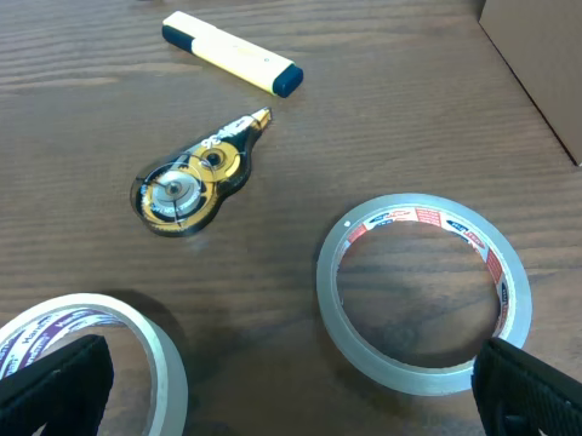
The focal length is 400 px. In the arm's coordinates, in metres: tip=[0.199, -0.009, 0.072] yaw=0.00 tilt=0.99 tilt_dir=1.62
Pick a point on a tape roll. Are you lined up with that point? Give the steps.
Tape roll: pixel (420, 207)
Going straight down, the gripper lands at: (301, 398)
Error right in the picture ≈ 0.061 m
Error up in the picture ≈ 0.087 m
Picture right, in the arm's axes = (cos(yaw), sin(yaw)) = (cos(0.00), sin(0.00)) = (1.000, 0.000)
Picture up, in the arm's axes = (-sin(yaw), cos(yaw)) = (0.000, 1.000)
Move = error right × picture right + error up × picture up = 0.061 × (1.000, 0.000) + 0.087 × (0.000, 1.000) = (0.061, 0.087) m
Target = tip + move = (0.199, -0.009) + (0.061, 0.087) = (0.260, 0.078) m
Distance to move = √(0.061² + 0.087²) = 0.106 m
Lined up (within 0.02 m)? 0.106 ≥ 0.02, so no
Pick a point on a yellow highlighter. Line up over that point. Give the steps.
Yellow highlighter: pixel (255, 64)
Going straight down, the gripper lands at: (301, 398)
Error right in the picture ≈ -0.028 m
Error up in the picture ≈ 0.198 m
Picture right, in the arm's axes = (cos(yaw), sin(yaw)) = (cos(0.00), sin(0.00)) = (1.000, 0.000)
Picture up, in the arm's axes = (-sin(yaw), cos(yaw)) = (0.000, 1.000)
Move = error right × picture right + error up × picture up = -0.028 × (1.000, 0.000) + 0.198 × (0.000, 1.000) = (-0.028, 0.198) m
Target = tip + move = (0.199, -0.009) + (-0.028, 0.198) = (0.171, 0.189) m
Distance to move = √((-0.028)² + 0.198²) = 0.200 m
Lined up to begin with (within 0.02 m)? 0.200 ≥ 0.02, so no
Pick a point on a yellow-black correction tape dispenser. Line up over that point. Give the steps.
Yellow-black correction tape dispenser: pixel (182, 187)
Going straight down, the gripper lands at: (301, 398)
Error right in the picture ≈ -0.064 m
Error up in the picture ≈ 0.104 m
Picture right, in the arm's axes = (cos(yaw), sin(yaw)) = (cos(0.00), sin(0.00)) = (1.000, 0.000)
Picture up, in the arm's axes = (-sin(yaw), cos(yaw)) = (0.000, 1.000)
Move = error right × picture right + error up × picture up = -0.064 × (1.000, 0.000) + 0.104 × (0.000, 1.000) = (-0.064, 0.104) m
Target = tip + move = (0.199, -0.009) + (-0.064, 0.104) = (0.135, 0.095) m
Distance to move = √((-0.064)² + 0.104²) = 0.122 m
Lined up to begin with (within 0.02 m)? 0.122 ≥ 0.02, so no
